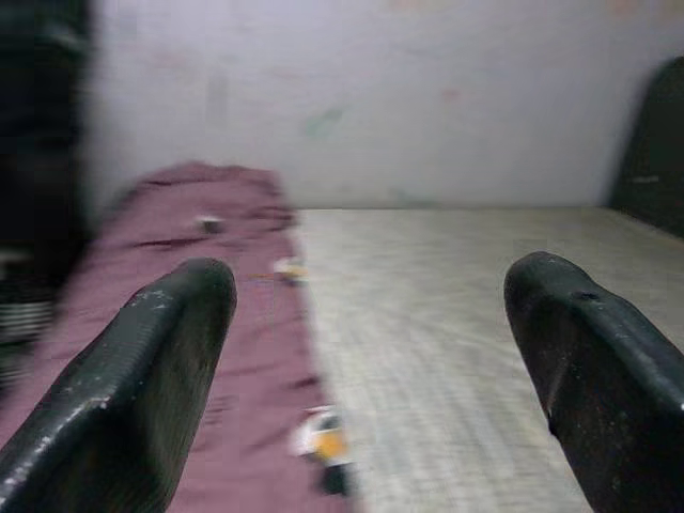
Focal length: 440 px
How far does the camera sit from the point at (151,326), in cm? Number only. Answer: 6.7
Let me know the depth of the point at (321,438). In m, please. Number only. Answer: 0.544
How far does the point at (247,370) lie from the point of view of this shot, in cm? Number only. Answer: 65.4
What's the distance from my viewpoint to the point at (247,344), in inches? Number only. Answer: 28.0
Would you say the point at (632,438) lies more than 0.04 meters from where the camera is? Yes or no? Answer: yes
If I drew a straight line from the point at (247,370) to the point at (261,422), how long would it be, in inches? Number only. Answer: 4.3
